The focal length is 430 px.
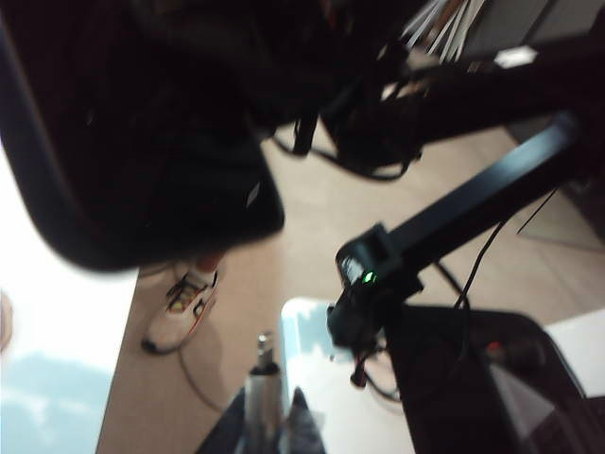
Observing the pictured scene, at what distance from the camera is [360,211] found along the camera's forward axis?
2007 millimetres

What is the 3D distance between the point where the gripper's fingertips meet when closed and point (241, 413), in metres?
0.009

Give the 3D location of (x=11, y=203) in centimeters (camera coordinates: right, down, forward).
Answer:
(-34.1, -2.8, 49.2)

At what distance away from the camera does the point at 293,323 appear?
510 mm

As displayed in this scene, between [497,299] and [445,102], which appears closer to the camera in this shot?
[445,102]

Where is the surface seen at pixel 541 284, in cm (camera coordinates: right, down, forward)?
(103.6, 25.1, 193.9)

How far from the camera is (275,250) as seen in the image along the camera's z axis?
160.9cm

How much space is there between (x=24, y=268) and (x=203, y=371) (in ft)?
2.63

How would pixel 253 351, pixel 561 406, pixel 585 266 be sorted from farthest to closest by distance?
pixel 585 266
pixel 253 351
pixel 561 406

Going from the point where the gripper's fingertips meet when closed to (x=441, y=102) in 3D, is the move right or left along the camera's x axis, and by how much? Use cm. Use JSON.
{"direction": "right", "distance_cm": 10.2}

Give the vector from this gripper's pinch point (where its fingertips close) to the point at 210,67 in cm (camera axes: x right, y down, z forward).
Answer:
(-1.9, -8.4, 2.8)

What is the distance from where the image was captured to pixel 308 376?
1.523ft

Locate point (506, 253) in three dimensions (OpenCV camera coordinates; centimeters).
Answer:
(92.2, 11.7, 203.2)

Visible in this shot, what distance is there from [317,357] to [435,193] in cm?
207.6

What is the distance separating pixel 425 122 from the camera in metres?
0.31

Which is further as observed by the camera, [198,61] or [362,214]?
[362,214]

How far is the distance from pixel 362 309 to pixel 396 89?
0.24m

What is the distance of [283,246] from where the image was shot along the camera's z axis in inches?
64.50

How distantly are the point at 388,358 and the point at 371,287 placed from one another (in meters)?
0.14

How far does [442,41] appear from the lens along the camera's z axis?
11.314 feet

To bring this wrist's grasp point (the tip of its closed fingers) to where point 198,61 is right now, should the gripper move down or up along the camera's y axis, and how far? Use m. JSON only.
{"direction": "up", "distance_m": 0.084}

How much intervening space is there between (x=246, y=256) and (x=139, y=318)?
0.43 meters

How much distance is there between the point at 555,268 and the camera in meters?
2.10

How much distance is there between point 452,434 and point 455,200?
0.833ft

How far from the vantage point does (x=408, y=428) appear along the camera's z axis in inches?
18.20

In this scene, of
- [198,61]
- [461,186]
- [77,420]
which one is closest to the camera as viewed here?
[198,61]

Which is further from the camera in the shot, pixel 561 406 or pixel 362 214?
pixel 362 214
